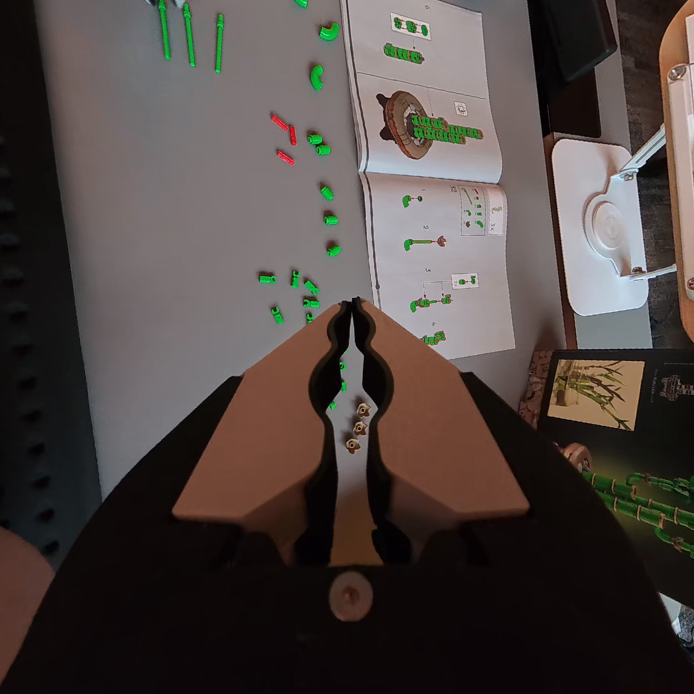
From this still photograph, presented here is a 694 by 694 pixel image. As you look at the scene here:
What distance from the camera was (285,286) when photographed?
327mm

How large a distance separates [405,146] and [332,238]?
4.81 inches

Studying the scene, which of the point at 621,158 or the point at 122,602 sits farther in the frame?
the point at 621,158

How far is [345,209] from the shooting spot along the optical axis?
1.144 ft

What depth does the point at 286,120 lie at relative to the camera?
0.329 meters

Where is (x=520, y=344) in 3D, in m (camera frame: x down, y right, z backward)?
(-0.005, 0.205, -0.429)

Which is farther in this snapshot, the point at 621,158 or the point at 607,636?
the point at 621,158

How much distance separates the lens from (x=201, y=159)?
0.991 feet

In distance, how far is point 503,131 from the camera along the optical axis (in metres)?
0.423

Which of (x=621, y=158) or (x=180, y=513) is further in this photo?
(x=621, y=158)

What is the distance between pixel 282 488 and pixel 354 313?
0.227ft

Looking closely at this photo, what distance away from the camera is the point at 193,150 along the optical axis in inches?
11.82

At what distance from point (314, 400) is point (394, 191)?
1.056 ft

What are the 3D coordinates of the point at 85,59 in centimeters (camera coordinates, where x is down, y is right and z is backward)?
(-21.2, -19.2, -27.3)

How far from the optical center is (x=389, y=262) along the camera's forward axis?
0.365 metres

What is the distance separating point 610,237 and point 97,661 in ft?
1.960

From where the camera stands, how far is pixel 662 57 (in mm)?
337

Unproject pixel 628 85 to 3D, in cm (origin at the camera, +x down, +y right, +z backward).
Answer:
(-121.4, 130.5, -164.4)

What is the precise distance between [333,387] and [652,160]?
93.27 inches

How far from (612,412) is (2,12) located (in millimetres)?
553

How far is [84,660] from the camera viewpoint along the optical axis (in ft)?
0.153
